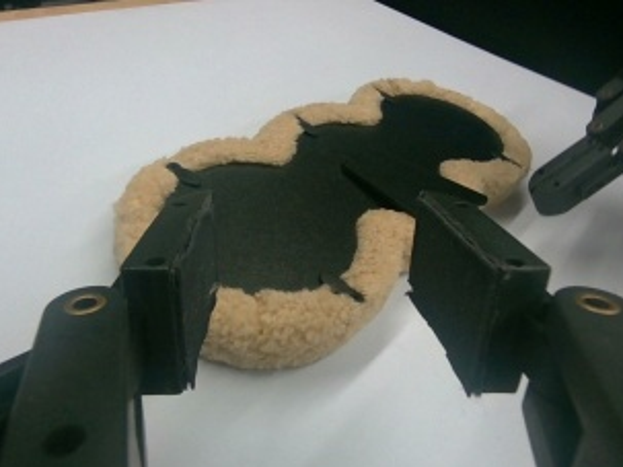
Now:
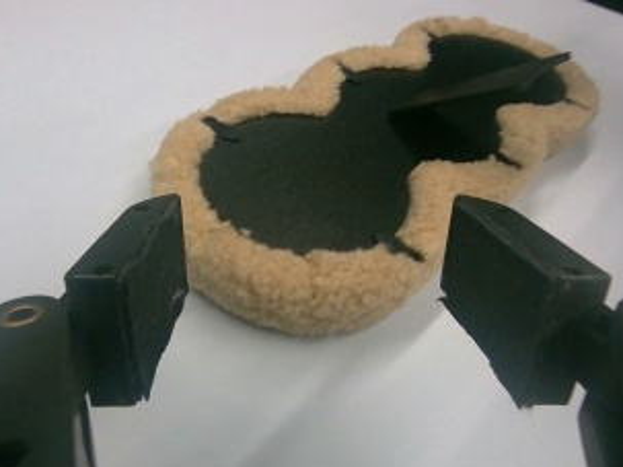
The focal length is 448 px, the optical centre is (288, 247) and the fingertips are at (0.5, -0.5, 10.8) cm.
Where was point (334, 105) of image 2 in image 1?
[291, 156]
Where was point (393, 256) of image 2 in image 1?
[336, 296]
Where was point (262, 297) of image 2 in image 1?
[212, 332]
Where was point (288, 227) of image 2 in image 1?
[242, 268]
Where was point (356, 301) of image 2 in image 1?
[300, 337]
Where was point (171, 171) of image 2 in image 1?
[134, 213]
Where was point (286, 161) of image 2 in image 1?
[244, 206]
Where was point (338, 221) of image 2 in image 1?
[288, 263]
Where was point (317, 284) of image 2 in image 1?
[264, 321]
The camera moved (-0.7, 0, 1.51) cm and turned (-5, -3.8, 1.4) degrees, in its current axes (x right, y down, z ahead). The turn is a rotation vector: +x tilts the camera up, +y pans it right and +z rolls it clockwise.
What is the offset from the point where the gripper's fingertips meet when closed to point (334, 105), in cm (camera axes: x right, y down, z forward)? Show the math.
In image 1: (291, 156)
Lens distortion: small
Without the rotation = (291, 156) rotated by (5, 3.8, -1.4) degrees = (318, 114)
Parallax in x = 318 - 334 = -16 px
Pixels from centre = 318 - 288 = 30 px
Depth = (focal length · move right - pixels from centre · move ahead) / parallax = (448 · (-0.7) - 30 · 1.51) / (-16) = (-313.6 - 45.3) / (-16) = -358.9 / (-16) = 22.4 cm
Right of the camera = (x - centre x) · depth / focal length = (334 - 288) · 22.4 / 448 = 2.3 cm
Down from the camera = (y - centre y) · depth / focal length = (105 - 247) · 22.4 / 448 = -7.1 cm
From the fingertips = (right, down, depth) - fingertips = (2.3, -7.1, 22.4) - (0.5, -0.5, 10.8) = (1.8, -6.6, 11.6) cm
Would the fingertips close on that exact spot? no
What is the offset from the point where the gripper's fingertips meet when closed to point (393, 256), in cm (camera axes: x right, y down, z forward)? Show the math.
In image 1: (336, 296)
Lens distortion: small
Without the rotation = (336, 296) rotated by (5, 3.8, -1.4) degrees = (367, 255)
Parallax in x = 367 - 393 = -26 px
Pixels from centre = 367 - 288 = 79 px
Depth = (focal length · move right - pixels from centre · move ahead) / parallax = (448 · (-0.7) - 79 · 1.51) / (-26) = (-313.6 - 119.29) / (-26) = -432.89 / (-26) = 16.6 cm
Right of the camera = (x - centre x) · depth / focal length = (393 - 288) · 16.6 / 448 = 3.9 cm
Down from the camera = (y - centre y) · depth / focal length = (256 - 247) · 16.6 / 448 = 0.3 cm
From the fingertips = (right, down, depth) - fingertips = (3.9, 0.3, 16.6) - (0.5, -0.5, 10.8) = (3.4, 0.8, 5.8) cm
Would the fingertips close on that exact spot? no
